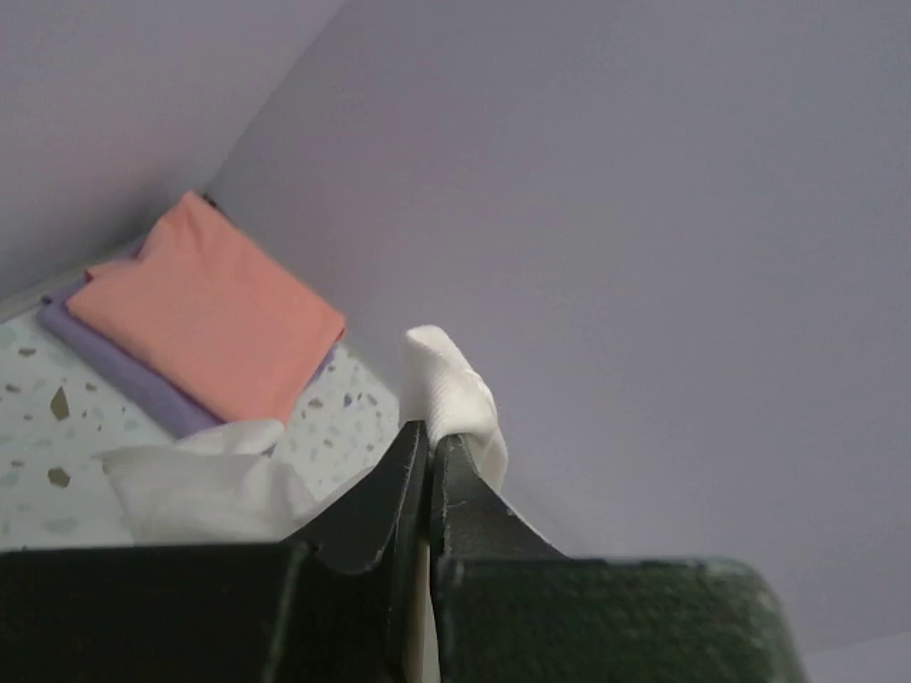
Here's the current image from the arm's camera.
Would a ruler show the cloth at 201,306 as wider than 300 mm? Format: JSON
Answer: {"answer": false}
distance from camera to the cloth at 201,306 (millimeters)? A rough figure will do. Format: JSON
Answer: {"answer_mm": 586}
